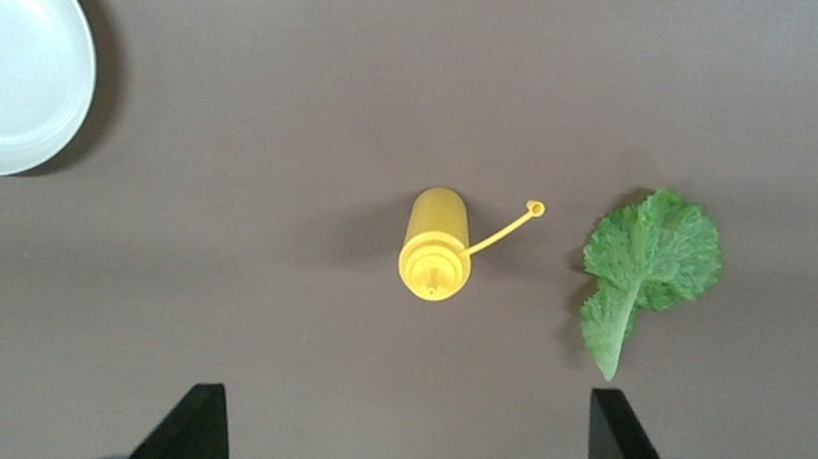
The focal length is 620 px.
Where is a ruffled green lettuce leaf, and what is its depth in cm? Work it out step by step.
Position in the image: (651, 259)
Endpoints: (581, 322), (702, 210)
Size in the image = sqrt((702 - 581)**2 + (322 - 210)**2) = 165 px
Real size ~ 14.4 cm
Distance = focal length * real size / size in the image = 620 * 14.4 / 165 = 54.1 cm
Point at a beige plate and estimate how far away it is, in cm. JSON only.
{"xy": [2, 47], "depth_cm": 50.3}
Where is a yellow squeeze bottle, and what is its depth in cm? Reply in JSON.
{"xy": [433, 246], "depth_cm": 40.1}
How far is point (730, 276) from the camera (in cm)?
56.3
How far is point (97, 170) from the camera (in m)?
0.534
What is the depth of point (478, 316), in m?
0.568
